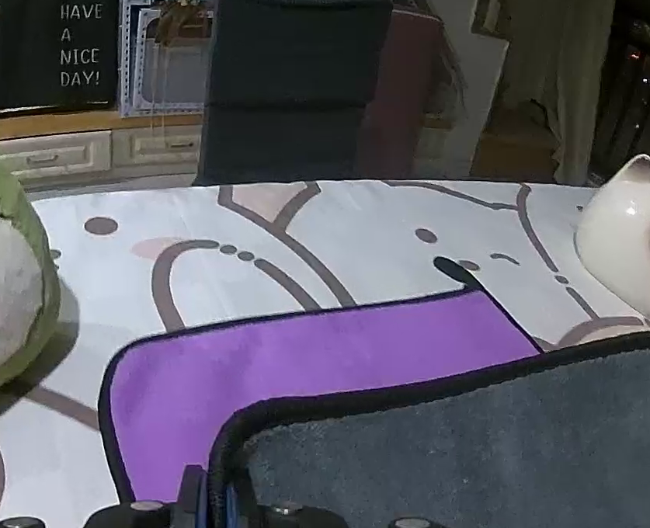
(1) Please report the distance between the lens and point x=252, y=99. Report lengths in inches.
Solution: 43.7 in
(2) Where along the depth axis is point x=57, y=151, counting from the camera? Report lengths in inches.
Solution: 71.2 in
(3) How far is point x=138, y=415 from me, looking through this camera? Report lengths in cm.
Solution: 26.9 cm
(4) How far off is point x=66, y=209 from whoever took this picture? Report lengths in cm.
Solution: 41.2 cm
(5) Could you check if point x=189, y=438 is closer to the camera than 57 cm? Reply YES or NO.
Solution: YES
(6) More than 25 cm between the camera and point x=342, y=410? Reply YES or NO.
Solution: NO
